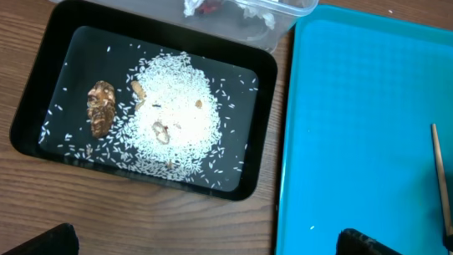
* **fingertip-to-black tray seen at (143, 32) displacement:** left by 3 inches / up by 2 inches / forward by 12 inches
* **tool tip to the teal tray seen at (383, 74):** 16 inches
